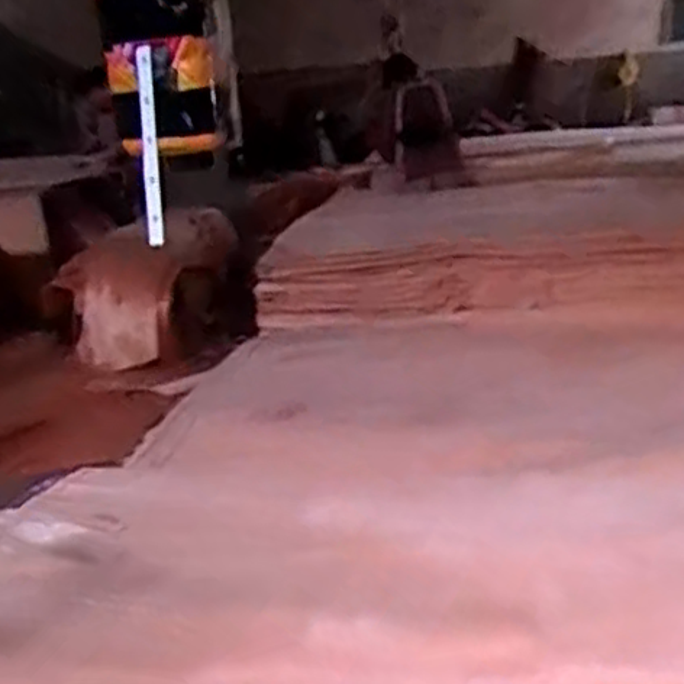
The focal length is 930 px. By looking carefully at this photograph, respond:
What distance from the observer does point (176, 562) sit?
1273 millimetres

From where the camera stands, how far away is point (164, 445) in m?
2.345

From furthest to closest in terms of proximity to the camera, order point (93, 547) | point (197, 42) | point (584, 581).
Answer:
1. point (93, 547)
2. point (584, 581)
3. point (197, 42)

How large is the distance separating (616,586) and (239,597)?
0.472 meters

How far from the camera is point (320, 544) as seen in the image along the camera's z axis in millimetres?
1280

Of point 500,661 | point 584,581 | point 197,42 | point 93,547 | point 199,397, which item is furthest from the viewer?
point 199,397

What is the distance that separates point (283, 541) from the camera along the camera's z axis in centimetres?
130.4

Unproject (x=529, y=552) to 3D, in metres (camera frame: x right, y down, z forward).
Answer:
(0.249, 0.280, 1.241)

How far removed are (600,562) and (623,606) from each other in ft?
0.344

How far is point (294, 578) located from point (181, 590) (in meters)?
0.149

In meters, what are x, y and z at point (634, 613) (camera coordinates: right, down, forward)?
(0.343, 0.320, 1.101)

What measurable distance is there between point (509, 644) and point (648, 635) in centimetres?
16.1

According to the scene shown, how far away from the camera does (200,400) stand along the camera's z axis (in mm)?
2653

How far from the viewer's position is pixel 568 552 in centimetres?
124.8

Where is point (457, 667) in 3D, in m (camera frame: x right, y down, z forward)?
(0.124, 0.350, 1.003)

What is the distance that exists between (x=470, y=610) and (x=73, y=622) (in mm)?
510

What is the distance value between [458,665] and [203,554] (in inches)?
16.90

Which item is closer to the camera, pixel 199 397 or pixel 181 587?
pixel 181 587

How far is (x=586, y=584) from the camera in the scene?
116.8cm

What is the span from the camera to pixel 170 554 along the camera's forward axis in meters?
1.285

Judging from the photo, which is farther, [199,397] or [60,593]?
[199,397]

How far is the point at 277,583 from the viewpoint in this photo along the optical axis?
120.0 cm
